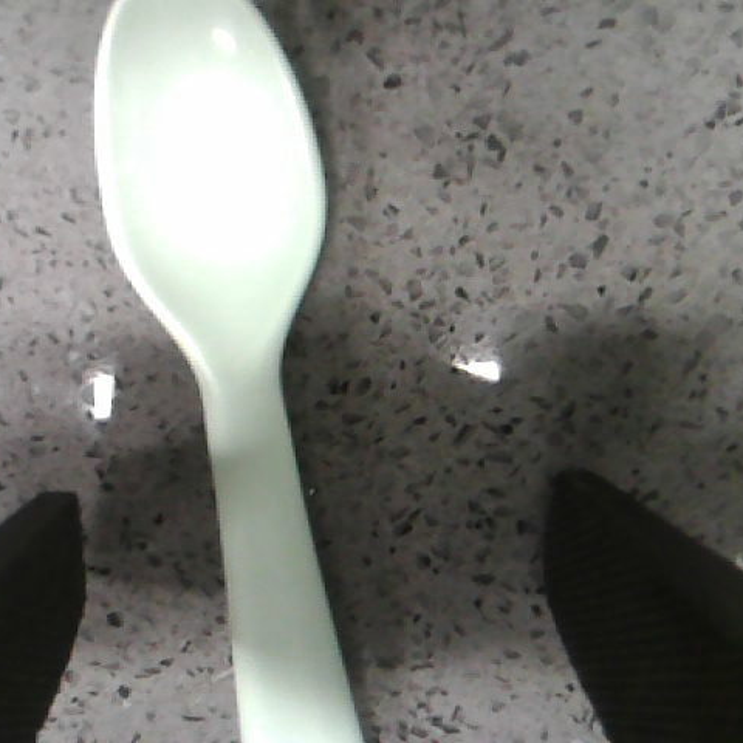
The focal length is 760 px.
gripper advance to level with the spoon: 0.010 m.
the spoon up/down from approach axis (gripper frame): 0.056 m up.
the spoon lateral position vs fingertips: 0.015 m to the left.
